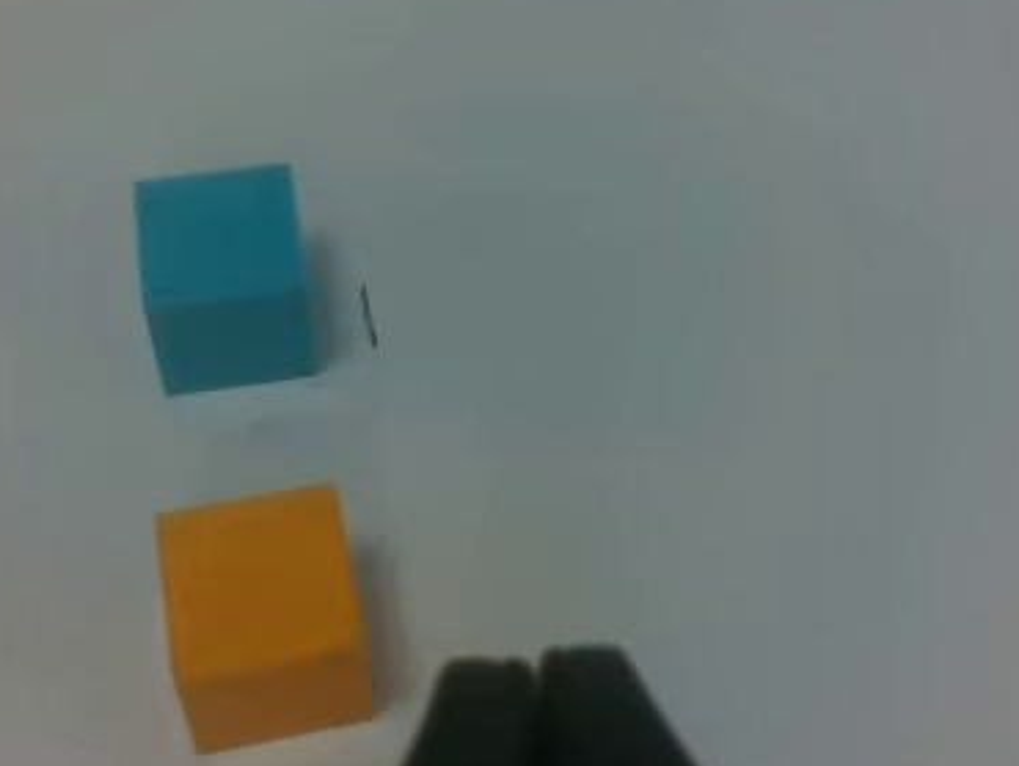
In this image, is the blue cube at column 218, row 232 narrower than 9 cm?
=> yes
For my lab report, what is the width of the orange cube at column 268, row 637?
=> 4.0 cm
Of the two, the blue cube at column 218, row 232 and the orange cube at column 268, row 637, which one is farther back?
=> the blue cube
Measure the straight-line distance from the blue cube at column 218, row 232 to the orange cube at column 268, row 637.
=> 11.1 cm
